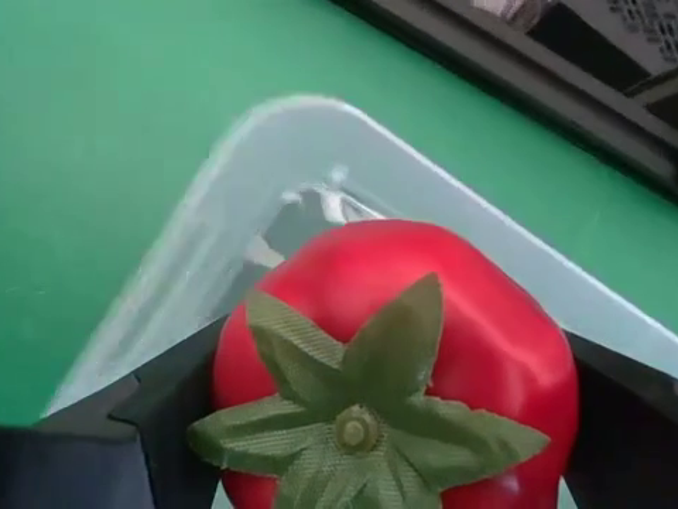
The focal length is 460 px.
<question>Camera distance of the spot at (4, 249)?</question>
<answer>18.5cm</answer>
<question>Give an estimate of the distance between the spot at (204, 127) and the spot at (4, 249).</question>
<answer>9.4cm</answer>
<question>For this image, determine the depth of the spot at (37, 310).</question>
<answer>18.7cm</answer>
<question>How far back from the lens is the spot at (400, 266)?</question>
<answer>7.3cm</answer>
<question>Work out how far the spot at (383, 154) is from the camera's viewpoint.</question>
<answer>11.4cm</answer>
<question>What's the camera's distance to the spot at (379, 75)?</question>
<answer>19.1cm</answer>
